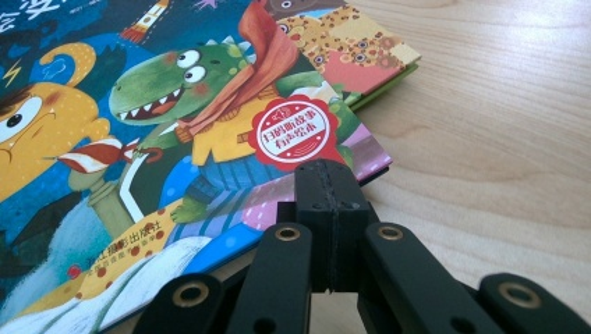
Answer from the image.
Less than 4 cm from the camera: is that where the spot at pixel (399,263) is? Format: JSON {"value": false}
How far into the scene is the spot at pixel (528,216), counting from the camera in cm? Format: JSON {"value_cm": 12.1}
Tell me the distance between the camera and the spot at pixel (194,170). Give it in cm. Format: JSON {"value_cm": 10.8}
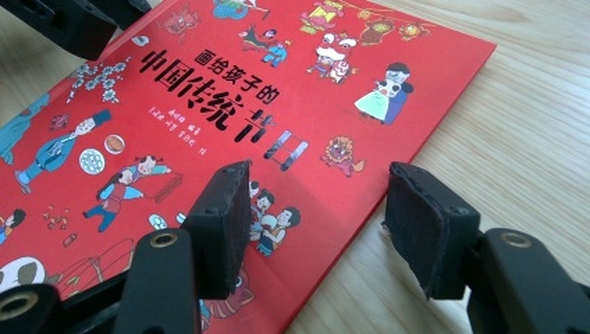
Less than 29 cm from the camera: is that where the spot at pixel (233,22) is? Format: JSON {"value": true}
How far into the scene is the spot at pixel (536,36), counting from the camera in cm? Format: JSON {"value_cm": 13.6}
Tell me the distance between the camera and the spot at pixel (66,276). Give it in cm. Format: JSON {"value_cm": 9.7}
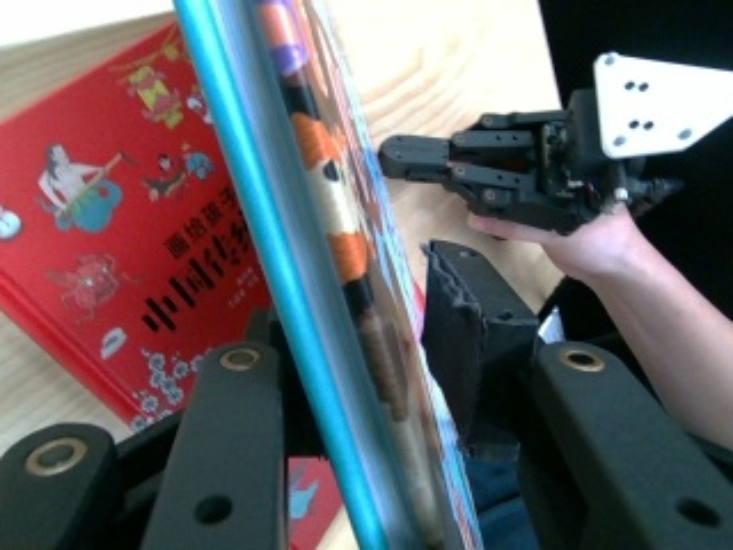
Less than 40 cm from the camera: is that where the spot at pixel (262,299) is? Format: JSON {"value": true}
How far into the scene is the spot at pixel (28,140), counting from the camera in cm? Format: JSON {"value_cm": 16.7}
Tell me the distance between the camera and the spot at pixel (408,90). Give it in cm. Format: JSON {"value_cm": 33.7}
